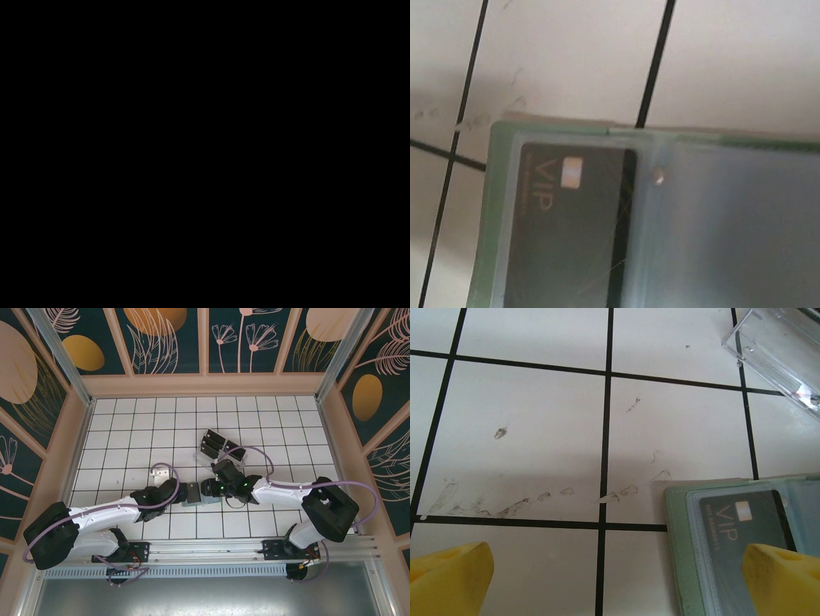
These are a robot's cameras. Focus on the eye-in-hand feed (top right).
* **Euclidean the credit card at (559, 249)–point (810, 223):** 8.9cm
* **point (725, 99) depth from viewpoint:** 13.8cm
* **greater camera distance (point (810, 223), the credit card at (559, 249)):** The credit card at (559, 249)
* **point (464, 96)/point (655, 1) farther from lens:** Point (464, 96)
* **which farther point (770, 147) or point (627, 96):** Point (627, 96)
